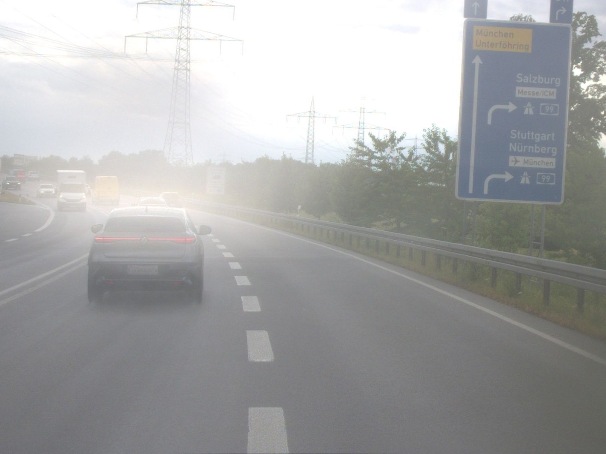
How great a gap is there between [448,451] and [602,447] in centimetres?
98

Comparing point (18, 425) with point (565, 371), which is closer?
point (18, 425)

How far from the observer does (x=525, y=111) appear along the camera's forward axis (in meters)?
33.1

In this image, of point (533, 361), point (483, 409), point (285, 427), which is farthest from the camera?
point (533, 361)

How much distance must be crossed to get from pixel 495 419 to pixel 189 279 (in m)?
9.75

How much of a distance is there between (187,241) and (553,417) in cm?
989

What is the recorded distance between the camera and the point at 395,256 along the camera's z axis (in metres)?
36.1

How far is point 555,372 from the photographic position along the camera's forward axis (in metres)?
12.2

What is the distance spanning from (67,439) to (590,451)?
335cm

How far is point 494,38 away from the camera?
3305 cm

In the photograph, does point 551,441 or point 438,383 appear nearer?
point 551,441

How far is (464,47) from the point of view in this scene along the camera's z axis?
109 ft

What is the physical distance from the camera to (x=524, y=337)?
15.4 meters

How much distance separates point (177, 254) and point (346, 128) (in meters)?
15.2

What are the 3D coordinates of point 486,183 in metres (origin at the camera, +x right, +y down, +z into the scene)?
(4.68, -1.10, 33.13)

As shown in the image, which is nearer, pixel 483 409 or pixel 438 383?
pixel 483 409

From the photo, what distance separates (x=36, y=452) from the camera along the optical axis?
7.97m

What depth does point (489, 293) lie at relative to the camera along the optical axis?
23.0 m

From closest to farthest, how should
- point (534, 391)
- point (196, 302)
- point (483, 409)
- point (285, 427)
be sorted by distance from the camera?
point (285, 427)
point (483, 409)
point (534, 391)
point (196, 302)

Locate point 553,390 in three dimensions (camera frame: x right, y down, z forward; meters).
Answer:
(2.11, 1.37, 10.95)

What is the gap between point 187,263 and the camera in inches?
734

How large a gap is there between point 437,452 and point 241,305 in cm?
1168

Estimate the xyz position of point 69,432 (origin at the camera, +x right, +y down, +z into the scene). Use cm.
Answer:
(-158, 138, 876)
